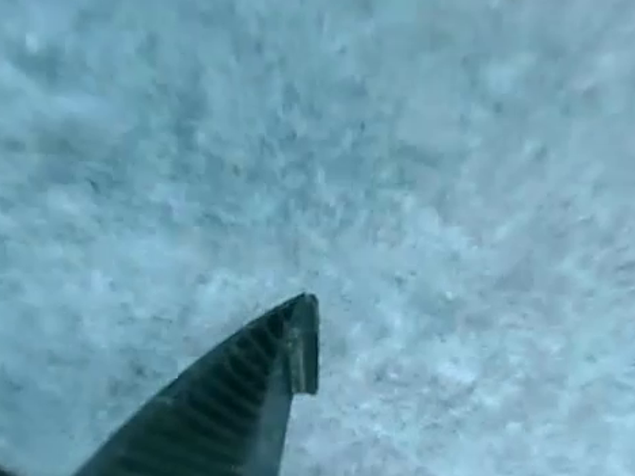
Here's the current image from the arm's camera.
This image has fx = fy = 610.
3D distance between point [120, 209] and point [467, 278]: 0.080 m.
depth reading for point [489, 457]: 0.155 m.
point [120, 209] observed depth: 0.139 m.
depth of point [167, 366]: 0.150 m.
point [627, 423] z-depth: 0.150 m.
